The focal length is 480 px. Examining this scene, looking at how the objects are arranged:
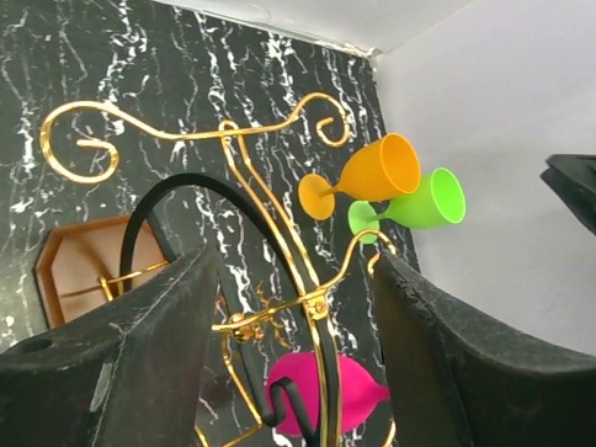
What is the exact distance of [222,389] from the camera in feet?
1.88

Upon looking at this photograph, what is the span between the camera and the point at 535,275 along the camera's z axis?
76.9 cm

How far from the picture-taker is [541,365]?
0.06 meters

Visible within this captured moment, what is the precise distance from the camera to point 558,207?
73.9 cm

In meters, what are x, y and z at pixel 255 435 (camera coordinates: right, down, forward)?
(-0.051, 0.253, 0.588)

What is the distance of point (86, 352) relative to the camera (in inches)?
2.80

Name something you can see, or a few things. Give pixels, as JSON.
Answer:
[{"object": "gold wires", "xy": [288, 253]}, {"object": "pink glass", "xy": [357, 394]}]

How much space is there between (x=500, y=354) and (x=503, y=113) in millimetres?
822

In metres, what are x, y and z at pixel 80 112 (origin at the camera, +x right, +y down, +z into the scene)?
(-0.245, -0.125, 0.537)

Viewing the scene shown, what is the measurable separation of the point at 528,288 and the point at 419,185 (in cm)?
27.3

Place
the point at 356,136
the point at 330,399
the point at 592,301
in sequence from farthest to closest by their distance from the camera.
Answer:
the point at 356,136, the point at 592,301, the point at 330,399

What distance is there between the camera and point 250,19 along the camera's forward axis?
2.461 feet

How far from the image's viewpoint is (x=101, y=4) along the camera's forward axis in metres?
0.59

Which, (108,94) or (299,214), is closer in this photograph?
(108,94)

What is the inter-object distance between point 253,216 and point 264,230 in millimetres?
14

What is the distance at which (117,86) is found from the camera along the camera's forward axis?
574mm

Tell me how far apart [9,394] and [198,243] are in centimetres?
55.9

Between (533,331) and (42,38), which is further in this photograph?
(533,331)
